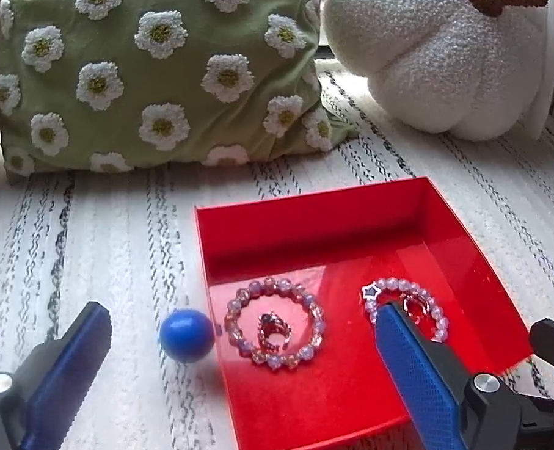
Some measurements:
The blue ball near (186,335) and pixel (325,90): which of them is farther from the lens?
pixel (325,90)
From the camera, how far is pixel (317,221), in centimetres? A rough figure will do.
about 30 cm
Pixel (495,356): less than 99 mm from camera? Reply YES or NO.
NO
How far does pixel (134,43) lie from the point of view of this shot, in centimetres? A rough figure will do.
about 29 cm
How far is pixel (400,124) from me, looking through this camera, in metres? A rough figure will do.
about 0.46 m
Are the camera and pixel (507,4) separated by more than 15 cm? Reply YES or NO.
YES
